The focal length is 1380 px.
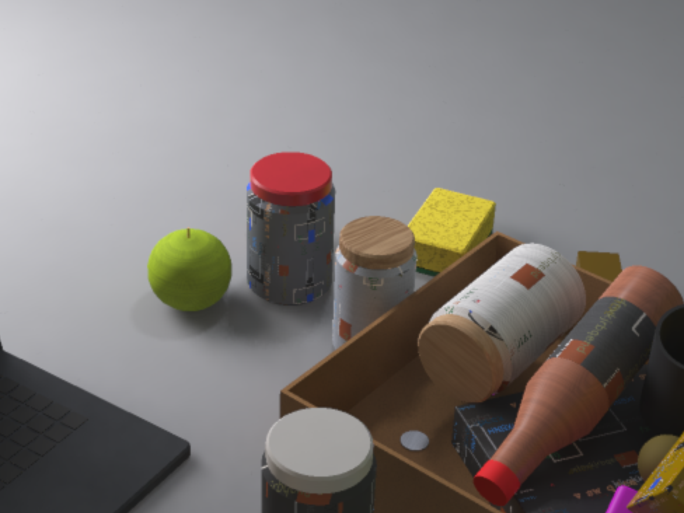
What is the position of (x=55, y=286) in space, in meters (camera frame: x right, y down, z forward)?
(-0.269, 0.028, 1.291)

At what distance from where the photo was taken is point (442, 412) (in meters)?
1.157

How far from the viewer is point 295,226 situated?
1.222 m

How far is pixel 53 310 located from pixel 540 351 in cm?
44.8

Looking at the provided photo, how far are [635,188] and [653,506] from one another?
1.981 feet

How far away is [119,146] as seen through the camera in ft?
4.952

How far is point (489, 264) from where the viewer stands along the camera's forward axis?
1263 mm

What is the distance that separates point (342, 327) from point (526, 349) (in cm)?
17.5

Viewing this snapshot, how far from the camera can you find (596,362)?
1048 millimetres

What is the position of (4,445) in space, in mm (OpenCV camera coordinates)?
(-267, 149, 1092)

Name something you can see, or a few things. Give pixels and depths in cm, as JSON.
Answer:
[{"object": "bottle", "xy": [580, 377], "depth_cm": 103.9}, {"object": "sponge", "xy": [449, 229], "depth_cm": 132.5}, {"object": "jar", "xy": [502, 323], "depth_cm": 108.3}]

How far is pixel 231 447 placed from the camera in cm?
111.7

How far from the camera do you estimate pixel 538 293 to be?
3.662 feet

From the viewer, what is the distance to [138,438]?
43.51 inches
